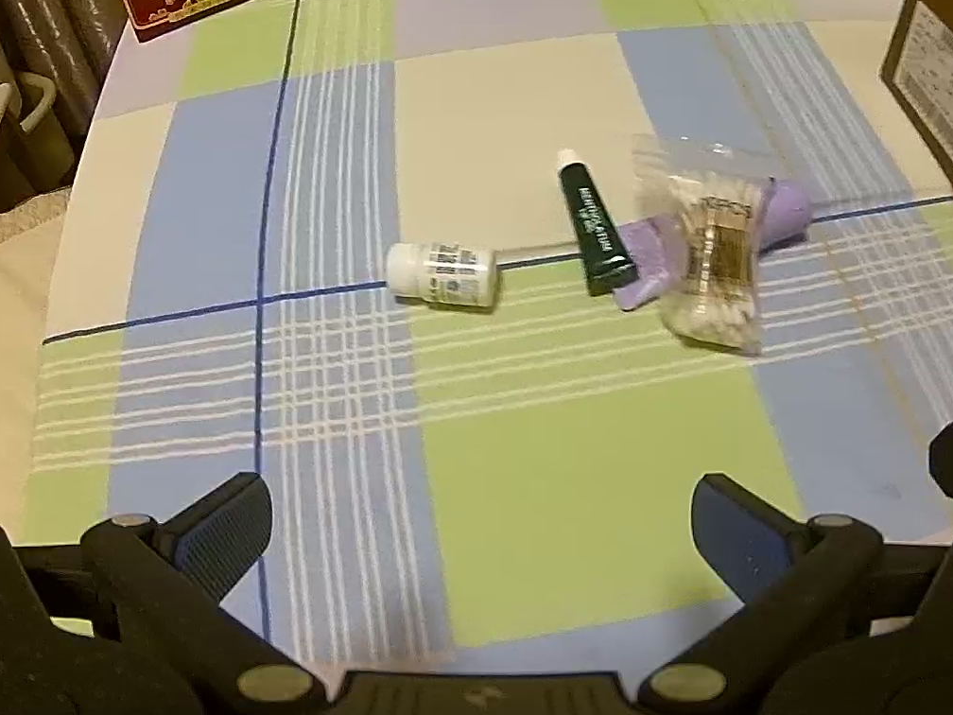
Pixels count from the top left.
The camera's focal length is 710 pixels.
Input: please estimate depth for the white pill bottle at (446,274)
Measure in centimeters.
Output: Maybe 29.8 cm.
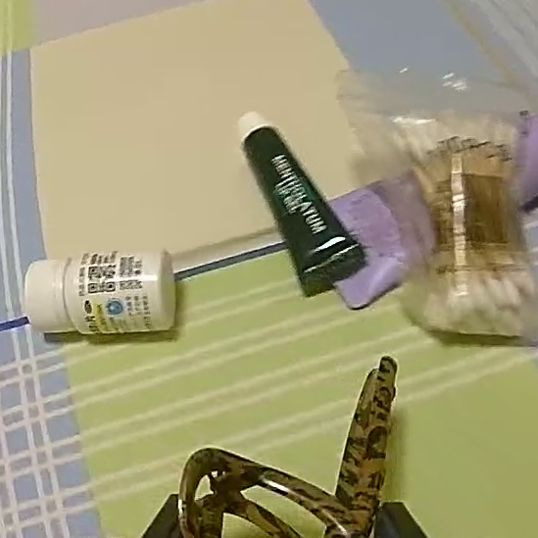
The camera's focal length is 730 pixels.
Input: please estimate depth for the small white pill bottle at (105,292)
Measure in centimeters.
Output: Maybe 21.7 cm.
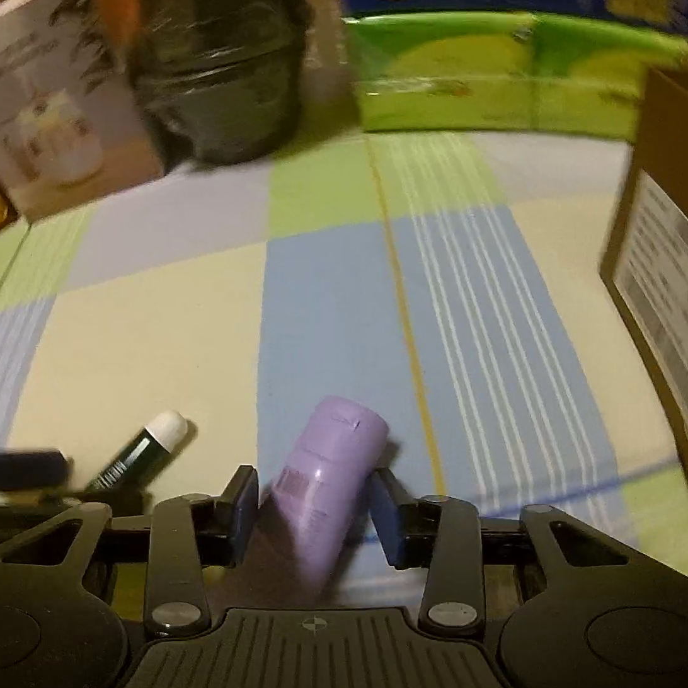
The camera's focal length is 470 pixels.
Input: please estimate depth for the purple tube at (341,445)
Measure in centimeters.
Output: Maybe 13.0 cm.
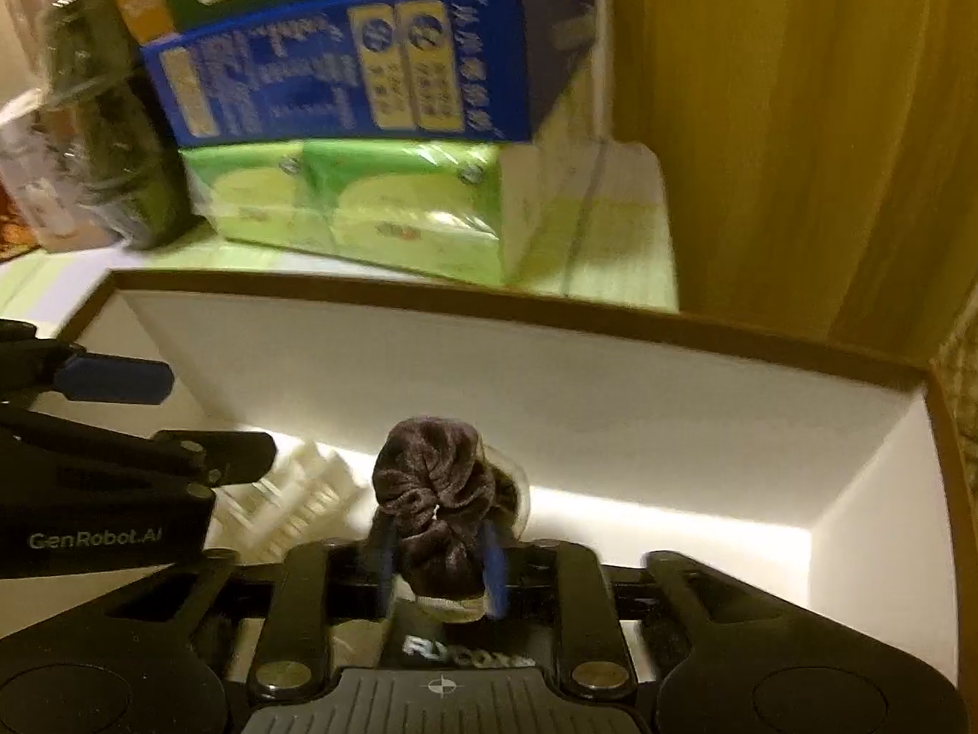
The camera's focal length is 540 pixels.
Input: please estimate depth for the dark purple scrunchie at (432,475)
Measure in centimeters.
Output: Maybe 12.4 cm.
